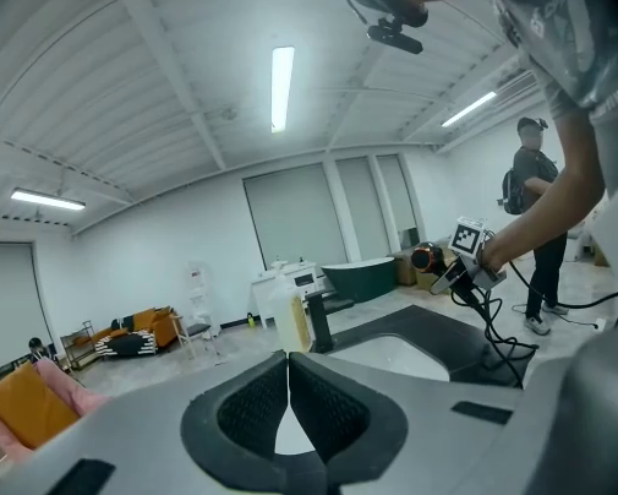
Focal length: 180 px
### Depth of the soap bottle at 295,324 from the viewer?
50cm

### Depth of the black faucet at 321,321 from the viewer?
56cm

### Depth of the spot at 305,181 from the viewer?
336cm

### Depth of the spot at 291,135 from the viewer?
281cm

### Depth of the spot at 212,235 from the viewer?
293cm

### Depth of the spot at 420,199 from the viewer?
367cm

